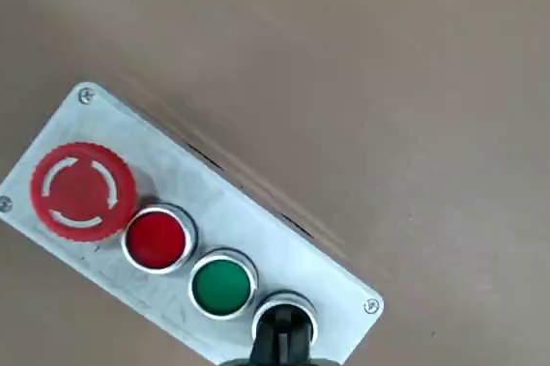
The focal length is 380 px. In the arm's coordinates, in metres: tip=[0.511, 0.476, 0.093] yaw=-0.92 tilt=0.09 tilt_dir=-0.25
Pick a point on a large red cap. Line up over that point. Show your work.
Large red cap: pixel (79, 191)
Going straight down, the gripper lands at: (286, 286)
Gap right in the image ~ -0.078 m
Gap up in the image ~ 0.062 m
Image right, in the arm's axes = (cos(yaw), sin(yaw)) = (cos(-0.92), sin(-0.92)) = (0.606, -0.796)
Image up, in the arm's axes = (-sin(yaw), cos(yaw)) = (0.796, 0.606)
Move = gap right * image right + gap up * image up = -0.078 * (0.606, -0.796) + 0.062 * (0.796, 0.606) = (0.002, 0.100) m
Target = tip + move = (0.511, 0.476) + (0.002, 0.100) = (0.513, 0.576) m
Distance to move = sqrt(0.002**2 + 0.100**2) = 0.100 m
Lined up before the move (within 0.02 m)? 0.100 >= 0.02, so no
